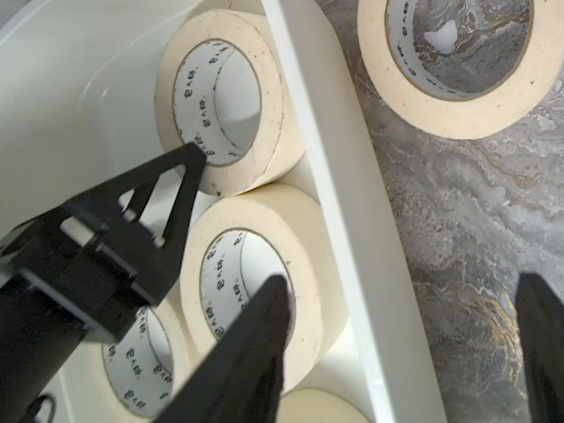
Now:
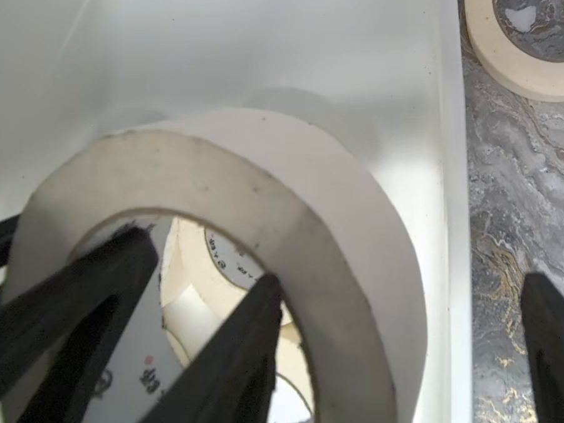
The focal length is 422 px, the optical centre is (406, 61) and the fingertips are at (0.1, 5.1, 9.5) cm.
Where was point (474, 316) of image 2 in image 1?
[471, 373]
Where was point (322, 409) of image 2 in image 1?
out of view
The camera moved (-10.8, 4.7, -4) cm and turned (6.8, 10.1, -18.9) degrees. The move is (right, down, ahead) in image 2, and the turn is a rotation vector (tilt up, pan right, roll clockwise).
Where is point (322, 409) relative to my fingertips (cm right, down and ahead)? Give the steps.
In image 1: out of view, so can't triangulate
Estimated depth ≈ 9.2 cm
Right of the camera ≈ -1.8 cm
Down from the camera ≈ 7.1 cm
Offset = (right, down, depth) - fingertips = (-1.8, 7.1, 9.2) - (0.1, 5.1, 9.5) = (-1.9, 2.0, -0.3) cm
Is that point where the fingertips would close? maybe
